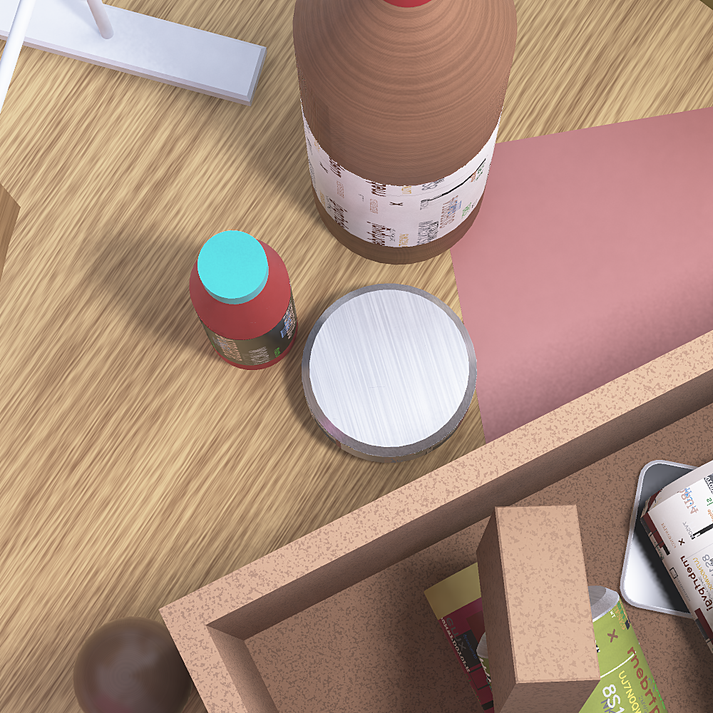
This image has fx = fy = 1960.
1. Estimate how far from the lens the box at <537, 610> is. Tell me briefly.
Measured from the camera, the box at <537, 610> is 0.762 metres away.
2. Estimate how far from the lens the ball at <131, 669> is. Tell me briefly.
Measured from the camera, the ball at <131, 669> is 0.898 metres away.
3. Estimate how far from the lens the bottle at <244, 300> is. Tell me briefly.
Measured from the camera, the bottle at <244, 300> is 0.849 metres away.
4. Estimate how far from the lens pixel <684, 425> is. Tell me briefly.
Measured from the camera, pixel <684, 425> is 0.968 metres away.
